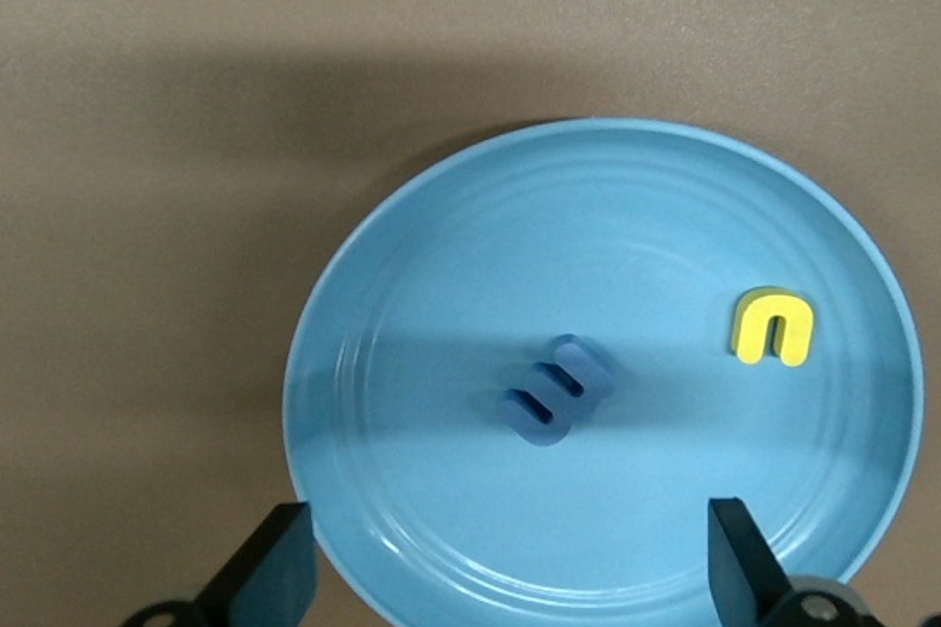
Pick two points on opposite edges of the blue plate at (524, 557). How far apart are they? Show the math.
Real span ≈ 19.3 cm
Edge pixels: (285, 398), (921, 398)
Apparent span = 921 − 285 = 636 px
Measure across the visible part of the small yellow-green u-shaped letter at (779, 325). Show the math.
Real span ≈ 2.5 cm
Edge pixels: (734, 324), (812, 327)
Apparent span = √((812 − 734)² + (327 − 324)²) = 78 px
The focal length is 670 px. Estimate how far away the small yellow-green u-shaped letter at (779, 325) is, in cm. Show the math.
Depth = focal length × real span / apparent span = 670 × 2.5 / 78 = 21.5 cm
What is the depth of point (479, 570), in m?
0.238
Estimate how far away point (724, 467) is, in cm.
23.2
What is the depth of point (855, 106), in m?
0.202
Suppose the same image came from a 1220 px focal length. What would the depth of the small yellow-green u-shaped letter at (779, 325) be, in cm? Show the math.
Depth = focal length × real span / apparent span = 1220 × 2.5 / 78 = 39.1 cm
